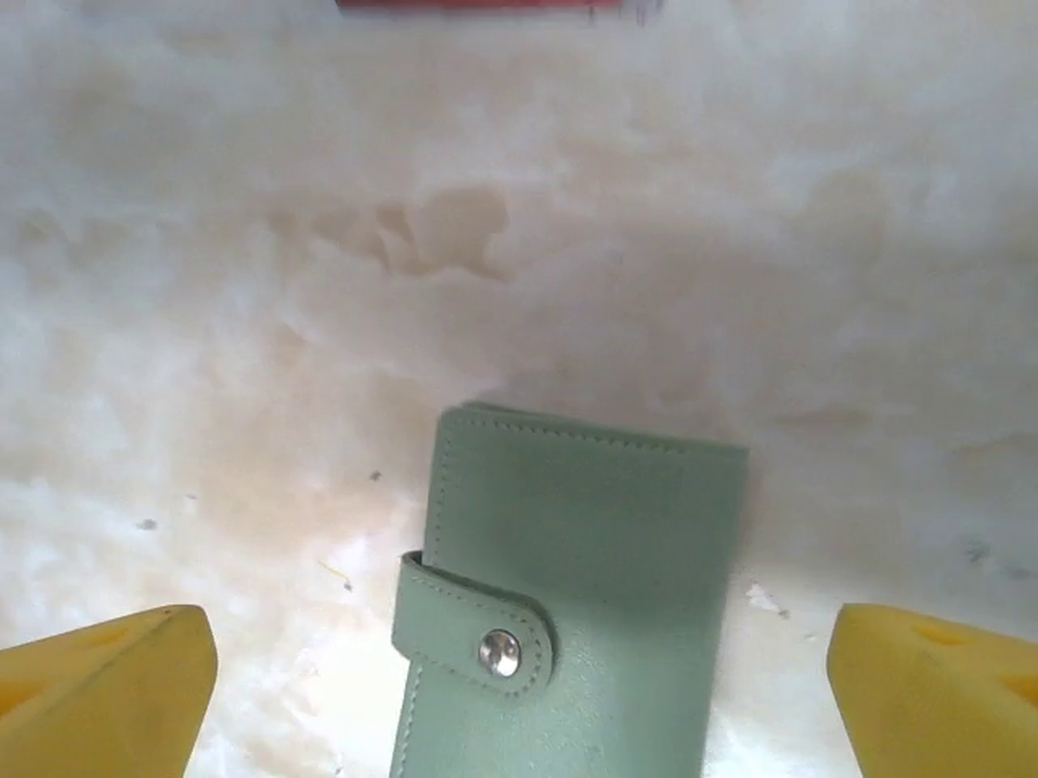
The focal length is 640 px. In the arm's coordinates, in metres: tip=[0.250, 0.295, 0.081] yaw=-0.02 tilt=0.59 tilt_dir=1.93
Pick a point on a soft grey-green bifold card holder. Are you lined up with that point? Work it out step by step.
Soft grey-green bifold card holder: pixel (560, 598)
Where the gripper would land: (577, 574)
Offset right in the image ≈ -0.004 m
Offset up in the image ≈ -0.006 m
Image right, in the arm's axes = (cos(yaw), sin(yaw)) = (cos(-0.02), sin(-0.02)) = (1.000, -0.020)
Image up, in the arm's axes = (-sin(yaw), cos(yaw)) = (0.020, 1.000)
Move = offset right · image right + offset up · image up = -0.004 · (1.000, -0.020) + (-0.006) · (0.020, 1.000) = (-0.004, -0.006) m
Goal = tip + move = (0.250, 0.295) + (-0.004, -0.006) = (0.246, 0.289) m
Length of the move = √((-0.004)² + (-0.006)²) = 0.007 m
Lined up (within 0.02 m)? 0.007 < 0.02, so yes
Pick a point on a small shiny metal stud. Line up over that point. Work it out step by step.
Small shiny metal stud: pixel (498, 647)
Where the gripper would land: (577, 574)
Offset right in the image ≈ -0.017 m
Offset up in the image ≈ -0.016 m
Image right, in the arm's axes = (cos(yaw), sin(yaw)) = (cos(-0.02), sin(-0.02)) = (1.000, -0.020)
Image up, in the arm's axes = (-sin(yaw), cos(yaw)) = (0.020, 1.000)
Move = offset right · image right + offset up · image up = -0.017 · (1.000, -0.020) + (-0.016) · (0.020, 1.000) = (-0.017, -0.016) m
Goal = tip + move = (0.250, 0.295) + (-0.017, -0.016) = (0.233, 0.279) m
Length of the move = √((-0.017)² + (-0.016)²) = 0.023 m
Lined up before the move (within 0.02 m)? 0.023 ≥ 0.02, so no
